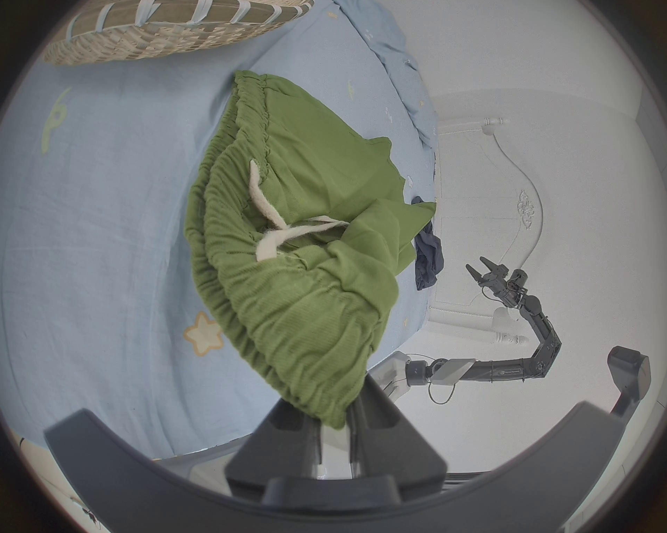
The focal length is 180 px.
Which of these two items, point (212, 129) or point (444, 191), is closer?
point (212, 129)

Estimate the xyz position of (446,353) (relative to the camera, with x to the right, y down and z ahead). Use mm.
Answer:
(618, 479, 838)

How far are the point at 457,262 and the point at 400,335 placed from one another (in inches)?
23.94

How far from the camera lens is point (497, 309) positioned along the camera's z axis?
71.5 cm

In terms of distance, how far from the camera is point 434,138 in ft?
2.425

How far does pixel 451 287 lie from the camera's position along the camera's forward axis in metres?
0.898

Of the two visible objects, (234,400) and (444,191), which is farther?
(444,191)

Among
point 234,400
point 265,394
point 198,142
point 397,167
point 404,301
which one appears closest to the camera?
point 198,142

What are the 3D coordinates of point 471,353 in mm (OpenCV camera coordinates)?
(729, 462, 758)

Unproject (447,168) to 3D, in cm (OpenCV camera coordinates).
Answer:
(74.5, -64.6, 98.0)

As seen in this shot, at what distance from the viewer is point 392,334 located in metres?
0.524

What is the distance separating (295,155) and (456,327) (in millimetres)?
1083

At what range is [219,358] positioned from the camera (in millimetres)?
131

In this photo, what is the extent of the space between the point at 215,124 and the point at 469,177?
128.4cm

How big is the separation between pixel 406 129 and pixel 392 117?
0.500ft

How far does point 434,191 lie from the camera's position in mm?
1005

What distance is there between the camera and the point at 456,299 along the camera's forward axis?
87.0cm

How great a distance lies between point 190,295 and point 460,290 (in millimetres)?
1104

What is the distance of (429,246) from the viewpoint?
609 millimetres

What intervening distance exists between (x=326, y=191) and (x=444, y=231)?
1031mm

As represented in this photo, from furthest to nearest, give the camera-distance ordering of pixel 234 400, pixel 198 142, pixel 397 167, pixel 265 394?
pixel 397 167, pixel 265 394, pixel 234 400, pixel 198 142

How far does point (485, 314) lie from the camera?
29.79 inches

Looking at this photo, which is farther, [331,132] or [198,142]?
[331,132]
